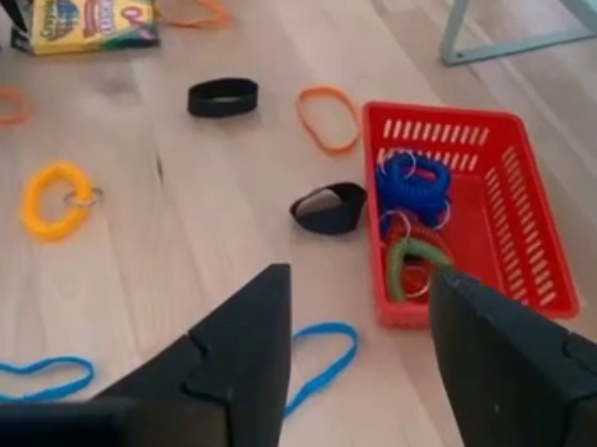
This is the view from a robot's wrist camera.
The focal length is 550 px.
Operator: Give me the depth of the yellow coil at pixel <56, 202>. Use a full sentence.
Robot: The yellow coil at pixel <56, 202> has a depth from the camera of 0.367 m.
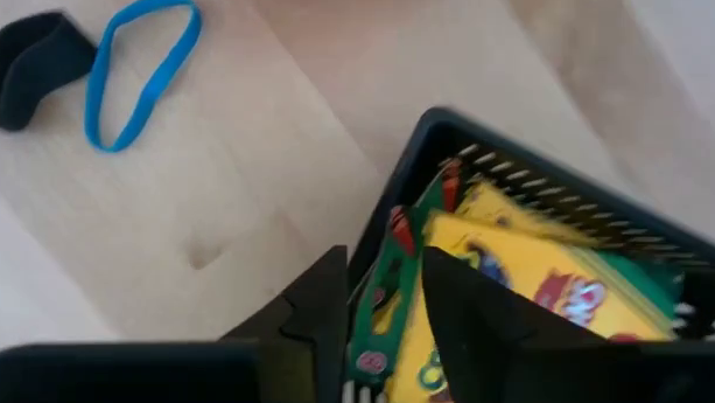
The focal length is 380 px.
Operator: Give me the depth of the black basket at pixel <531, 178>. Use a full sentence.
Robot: The black basket at pixel <531, 178> has a depth from the camera of 0.131 m.
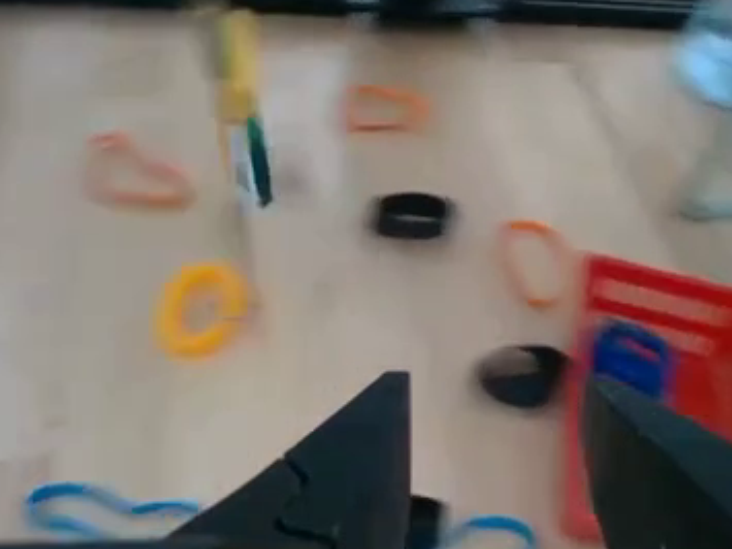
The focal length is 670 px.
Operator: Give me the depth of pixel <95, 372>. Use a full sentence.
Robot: Pixel <95, 372> has a depth from the camera of 0.355 m.
